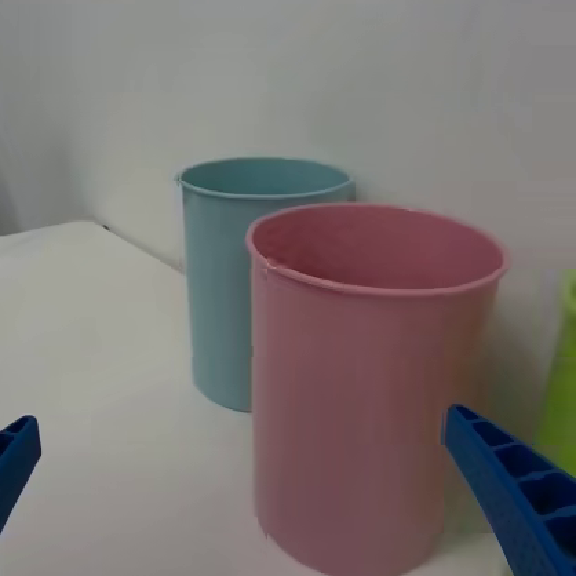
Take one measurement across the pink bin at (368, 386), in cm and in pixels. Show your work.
Real size: about 26.8 cm
Edge pixels: (300, 563), (388, 205)
Size in the image = sqrt((388 - 300)^2 + (563 - 205)^2) = 369 px
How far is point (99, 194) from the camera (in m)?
1.04
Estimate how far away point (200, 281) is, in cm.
50.7
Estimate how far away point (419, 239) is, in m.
0.41
